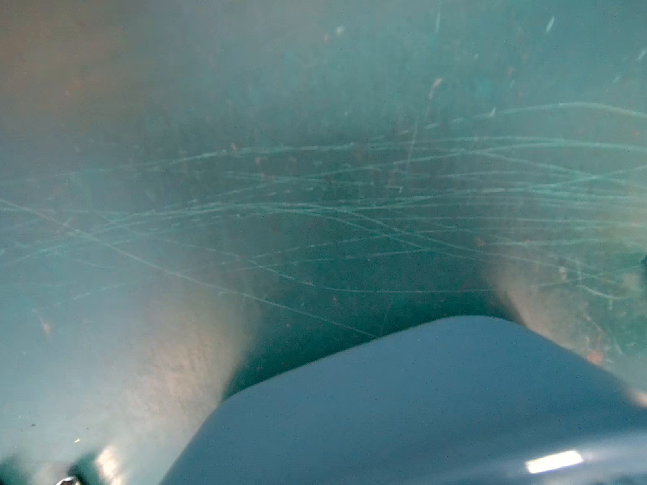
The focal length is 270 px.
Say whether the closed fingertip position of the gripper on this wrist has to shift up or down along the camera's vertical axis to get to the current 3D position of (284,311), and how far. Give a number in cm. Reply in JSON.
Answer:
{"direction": "up", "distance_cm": 3.0}

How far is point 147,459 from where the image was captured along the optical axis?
11.7cm

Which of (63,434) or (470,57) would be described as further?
(63,434)

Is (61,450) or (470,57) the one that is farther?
(61,450)

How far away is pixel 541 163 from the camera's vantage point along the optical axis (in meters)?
0.079

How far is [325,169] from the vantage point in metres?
0.083

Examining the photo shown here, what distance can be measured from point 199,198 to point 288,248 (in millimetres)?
31

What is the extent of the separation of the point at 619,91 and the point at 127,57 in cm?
13.7

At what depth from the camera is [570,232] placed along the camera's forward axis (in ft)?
0.276

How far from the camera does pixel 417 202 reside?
0.084 meters

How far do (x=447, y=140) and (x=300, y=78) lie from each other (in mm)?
46

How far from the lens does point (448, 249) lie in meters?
0.088

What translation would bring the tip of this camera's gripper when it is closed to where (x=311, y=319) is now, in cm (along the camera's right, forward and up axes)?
(-0.8, 0.3, 2.8)

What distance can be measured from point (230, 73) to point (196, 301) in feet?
0.225

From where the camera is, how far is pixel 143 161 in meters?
0.085

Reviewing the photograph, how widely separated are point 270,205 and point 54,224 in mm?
71

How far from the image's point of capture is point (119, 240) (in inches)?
3.63

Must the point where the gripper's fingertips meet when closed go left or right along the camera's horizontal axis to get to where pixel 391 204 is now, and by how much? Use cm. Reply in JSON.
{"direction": "right", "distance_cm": 1.8}

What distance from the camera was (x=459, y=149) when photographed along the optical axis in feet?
0.261

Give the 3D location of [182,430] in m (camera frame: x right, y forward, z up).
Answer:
(-0.058, 0.112, -0.073)

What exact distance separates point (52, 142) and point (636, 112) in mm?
170

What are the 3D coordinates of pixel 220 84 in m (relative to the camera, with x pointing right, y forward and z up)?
(-0.029, 0.079, 0.041)

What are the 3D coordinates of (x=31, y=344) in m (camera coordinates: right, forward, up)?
(-0.108, 0.104, -0.036)

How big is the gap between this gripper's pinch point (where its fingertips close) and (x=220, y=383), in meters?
0.045

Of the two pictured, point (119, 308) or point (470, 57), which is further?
point (119, 308)
